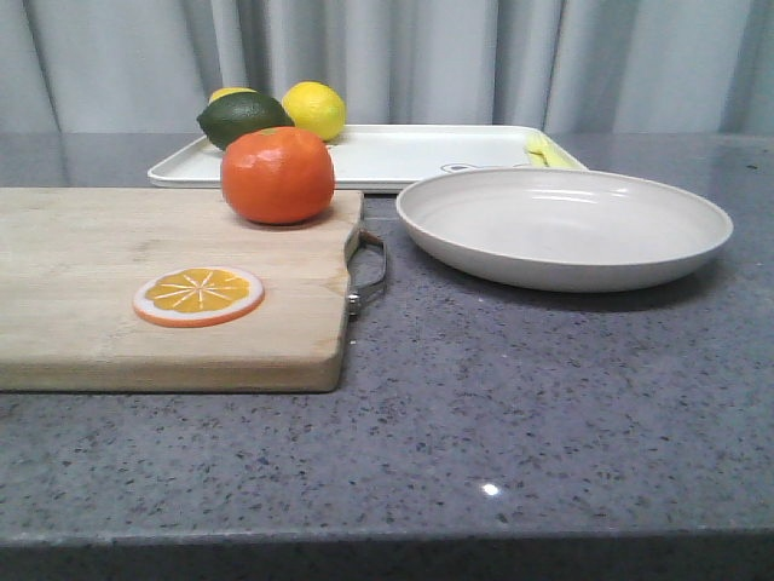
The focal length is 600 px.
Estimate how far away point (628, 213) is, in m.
0.421
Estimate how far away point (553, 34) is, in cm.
72.2
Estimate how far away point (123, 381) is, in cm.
23.4
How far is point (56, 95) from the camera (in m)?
0.747
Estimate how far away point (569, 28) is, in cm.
71.8
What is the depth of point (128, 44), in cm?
70.8
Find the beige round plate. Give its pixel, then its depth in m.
(636, 226), 0.406 m
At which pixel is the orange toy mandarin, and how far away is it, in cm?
(272, 174), 34.3 cm
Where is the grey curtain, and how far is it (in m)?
(68, 67), 0.741 m
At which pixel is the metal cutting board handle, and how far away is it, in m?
(359, 237), 0.378 m
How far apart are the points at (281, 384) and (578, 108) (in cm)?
66.1
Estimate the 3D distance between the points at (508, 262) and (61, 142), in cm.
68.0
